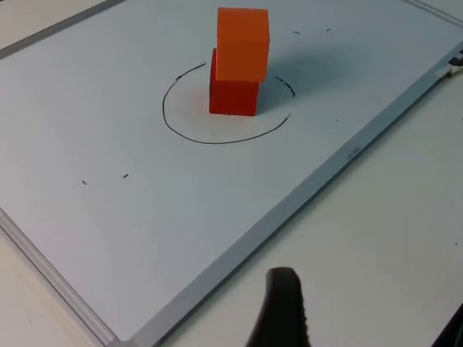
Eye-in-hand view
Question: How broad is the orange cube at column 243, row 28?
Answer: 4.8 centimeters wide.

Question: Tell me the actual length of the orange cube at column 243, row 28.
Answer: I'd put the orange cube at column 243, row 28 at 6.9 centimeters.

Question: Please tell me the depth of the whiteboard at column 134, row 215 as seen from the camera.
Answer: The whiteboard at column 134, row 215 sits about 45.9 centimeters away.

